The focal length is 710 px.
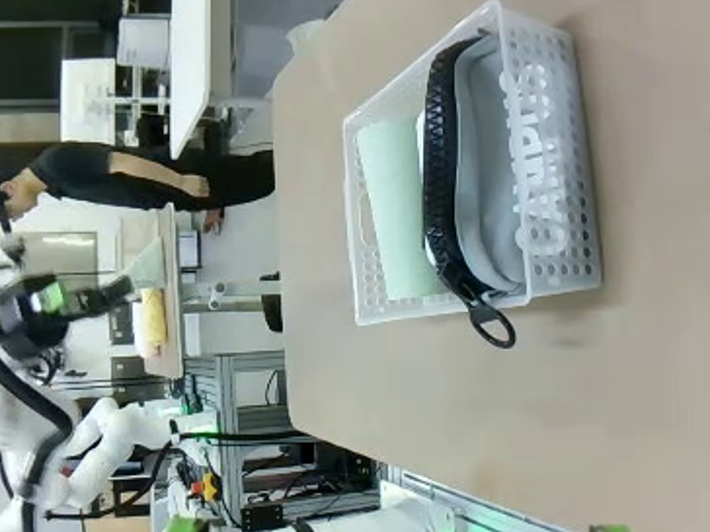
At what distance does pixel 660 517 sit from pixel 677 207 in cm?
23.4

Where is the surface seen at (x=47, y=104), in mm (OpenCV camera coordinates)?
(-1944, -1062, 4188)

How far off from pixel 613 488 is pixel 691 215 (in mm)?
244

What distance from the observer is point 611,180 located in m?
0.512

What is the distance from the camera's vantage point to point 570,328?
590 millimetres

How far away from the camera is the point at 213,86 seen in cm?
160.9

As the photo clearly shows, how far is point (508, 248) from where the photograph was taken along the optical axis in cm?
48.0

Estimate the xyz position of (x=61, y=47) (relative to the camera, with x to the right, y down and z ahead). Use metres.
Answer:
(-1.871, -1.436, 4.189)

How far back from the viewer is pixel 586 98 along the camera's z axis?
52.4 cm

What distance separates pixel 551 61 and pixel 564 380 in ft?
0.918

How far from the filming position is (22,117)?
4148 millimetres

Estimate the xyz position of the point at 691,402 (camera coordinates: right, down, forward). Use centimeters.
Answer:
(23.5, 9.1, 45.3)

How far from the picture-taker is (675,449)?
468 millimetres

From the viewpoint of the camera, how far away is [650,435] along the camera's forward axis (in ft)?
1.631

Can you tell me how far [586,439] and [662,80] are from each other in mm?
308

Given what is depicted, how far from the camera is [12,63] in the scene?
4.097 m

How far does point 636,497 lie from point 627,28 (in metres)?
0.357
